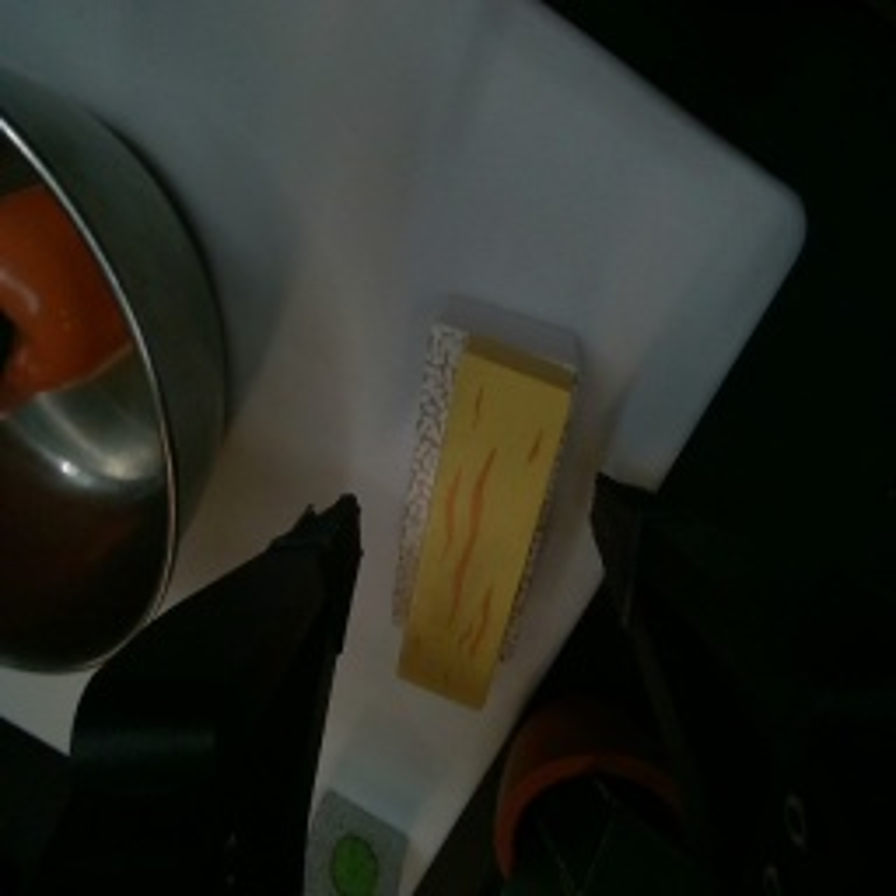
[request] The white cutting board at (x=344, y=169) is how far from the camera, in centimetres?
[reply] 14.8 centimetres
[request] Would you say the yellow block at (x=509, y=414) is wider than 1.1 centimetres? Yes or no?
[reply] Yes
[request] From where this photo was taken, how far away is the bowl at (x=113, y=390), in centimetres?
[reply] 17.6 centimetres
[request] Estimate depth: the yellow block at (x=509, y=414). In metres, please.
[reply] 0.132 metres
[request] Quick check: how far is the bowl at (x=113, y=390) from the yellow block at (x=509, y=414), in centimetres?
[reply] 13.0 centimetres
